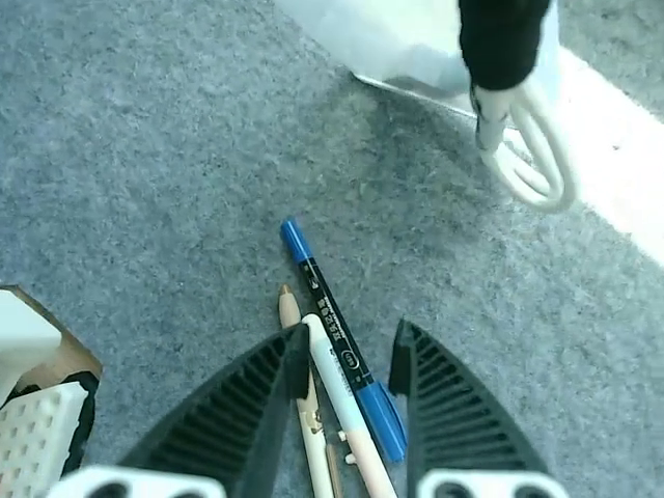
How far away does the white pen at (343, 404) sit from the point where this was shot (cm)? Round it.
24
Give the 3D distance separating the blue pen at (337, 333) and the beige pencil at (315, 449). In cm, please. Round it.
6
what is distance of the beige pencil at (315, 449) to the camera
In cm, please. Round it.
24
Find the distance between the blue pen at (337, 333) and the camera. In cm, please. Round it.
25
